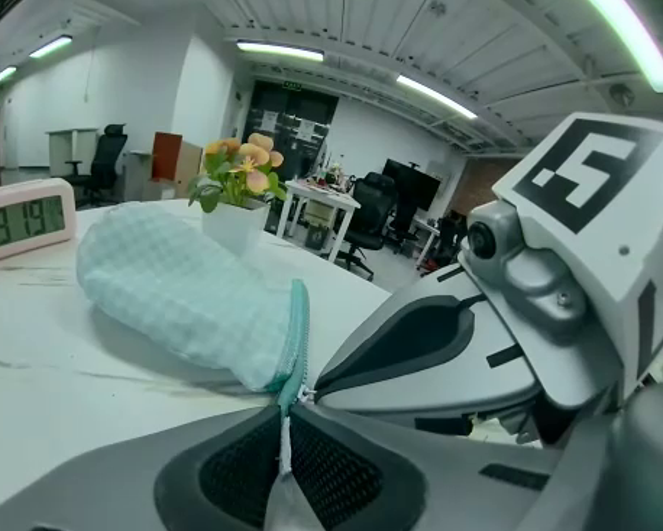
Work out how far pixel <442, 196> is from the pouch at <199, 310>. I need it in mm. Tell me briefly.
The actual distance between pixel <442, 196> and the pouch at <199, 310> is close to 5288 mm.

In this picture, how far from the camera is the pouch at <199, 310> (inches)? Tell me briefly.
The pouch at <199, 310> lies at roughly 4.3 in from the camera.

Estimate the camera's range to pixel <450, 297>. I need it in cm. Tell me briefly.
The depth of pixel <450, 297> is 11.3 cm.

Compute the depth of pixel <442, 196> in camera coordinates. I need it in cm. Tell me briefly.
In camera coordinates, pixel <442, 196> has a depth of 455.5 cm.

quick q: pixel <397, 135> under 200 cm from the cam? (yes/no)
No

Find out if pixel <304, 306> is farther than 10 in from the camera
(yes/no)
No

